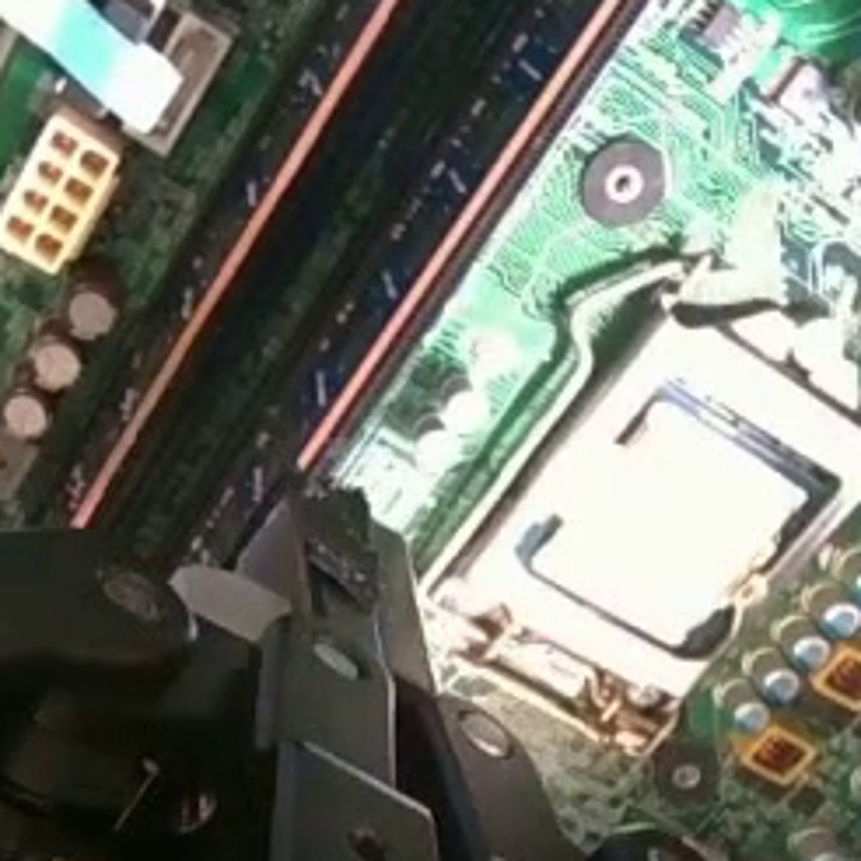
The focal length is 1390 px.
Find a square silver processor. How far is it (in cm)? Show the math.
Pixel: (708, 467)
Endpoints: (548, 641), (796, 374)
Span in the image = sqrt((796 - 548)^2 + (641 - 374)^2) = 364 px
Actual span: about 5.6 cm
Depth = focal length * actual span / span in the image = 1390 * 5.6 / 364 = 21.4 cm
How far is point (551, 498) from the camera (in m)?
0.214
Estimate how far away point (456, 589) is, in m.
0.224
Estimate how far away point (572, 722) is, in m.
0.238
